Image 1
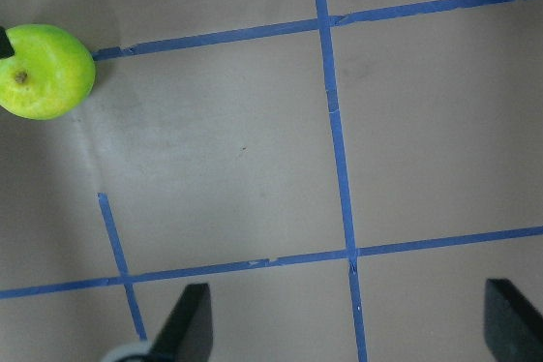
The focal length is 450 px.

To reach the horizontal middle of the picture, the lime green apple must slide right.
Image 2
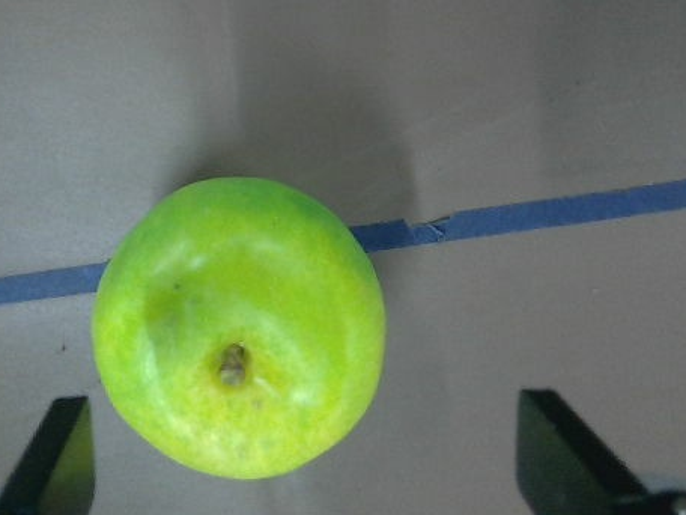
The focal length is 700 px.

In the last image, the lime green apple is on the left.
